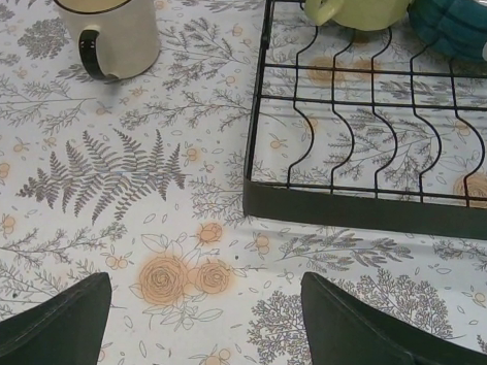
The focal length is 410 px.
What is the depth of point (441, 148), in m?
0.352
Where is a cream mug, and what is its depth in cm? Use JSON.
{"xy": [107, 13], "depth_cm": 34.0}
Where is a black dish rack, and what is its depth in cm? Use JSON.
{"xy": [327, 199], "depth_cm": 28.0}
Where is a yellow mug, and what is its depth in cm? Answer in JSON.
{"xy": [366, 4], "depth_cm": 36.7}
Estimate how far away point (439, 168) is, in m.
0.353
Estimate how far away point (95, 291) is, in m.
0.130
